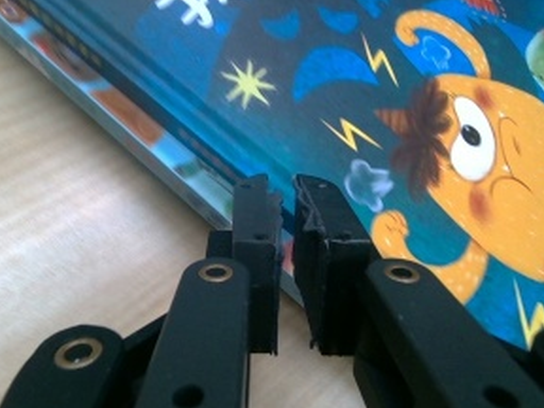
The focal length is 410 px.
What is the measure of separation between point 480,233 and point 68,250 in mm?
131

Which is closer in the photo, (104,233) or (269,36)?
(104,233)

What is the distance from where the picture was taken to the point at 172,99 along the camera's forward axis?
124 millimetres

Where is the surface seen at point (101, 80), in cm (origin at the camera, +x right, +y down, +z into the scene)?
(-5.1, -3.7, 11.9)

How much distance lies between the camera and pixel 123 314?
0.380ft

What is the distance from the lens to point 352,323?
3.12 inches

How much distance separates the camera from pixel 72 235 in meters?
0.119

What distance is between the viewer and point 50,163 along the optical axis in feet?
0.409

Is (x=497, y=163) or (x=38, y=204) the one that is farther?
(x=497, y=163)

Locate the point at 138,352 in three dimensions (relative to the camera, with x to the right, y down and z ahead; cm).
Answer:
(-2.2, 2.4, 6.5)

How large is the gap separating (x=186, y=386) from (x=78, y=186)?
0.316 feet

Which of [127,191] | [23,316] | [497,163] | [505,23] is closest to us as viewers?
[23,316]

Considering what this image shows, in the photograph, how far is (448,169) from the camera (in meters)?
0.150

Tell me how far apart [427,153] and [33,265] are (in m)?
0.133

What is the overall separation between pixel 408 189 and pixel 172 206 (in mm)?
77

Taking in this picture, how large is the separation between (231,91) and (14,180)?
0.071m

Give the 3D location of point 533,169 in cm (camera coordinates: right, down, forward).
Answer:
(10.4, -1.4, 17.1)

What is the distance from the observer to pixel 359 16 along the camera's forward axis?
0.170 metres

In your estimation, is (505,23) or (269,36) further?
(505,23)

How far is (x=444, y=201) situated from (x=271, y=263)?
8.7 cm

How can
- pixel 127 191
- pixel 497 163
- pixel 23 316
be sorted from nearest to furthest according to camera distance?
1. pixel 23 316
2. pixel 127 191
3. pixel 497 163

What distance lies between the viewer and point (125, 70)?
121 millimetres

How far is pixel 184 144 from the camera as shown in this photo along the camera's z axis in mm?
121
